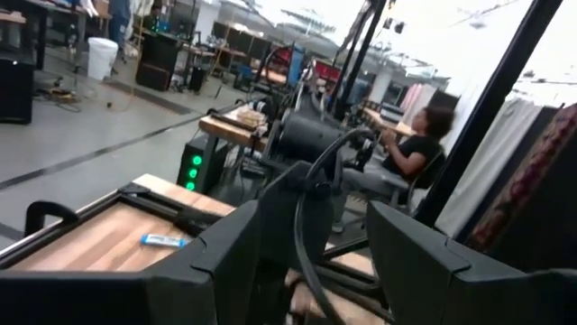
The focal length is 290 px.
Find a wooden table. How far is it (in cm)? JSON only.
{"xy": [99, 239], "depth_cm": 62.5}
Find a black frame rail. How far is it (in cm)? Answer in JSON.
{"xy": [171, 212], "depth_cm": 77.9}
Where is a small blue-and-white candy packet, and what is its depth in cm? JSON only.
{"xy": [162, 239], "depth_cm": 68.2}
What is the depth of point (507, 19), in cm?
427.9
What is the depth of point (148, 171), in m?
2.772
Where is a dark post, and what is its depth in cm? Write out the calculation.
Position in the image: (491, 99)
Opposite edges: (477, 102), (496, 114)
Apparent size = √((496 − 477)² + (114 − 102)²) = 22 px
Real size ≈ 4.5 cm
Depth = focal length × real size / apparent size = 290 × 4.5 / 22 = 59.3 cm
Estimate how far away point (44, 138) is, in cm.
266.3
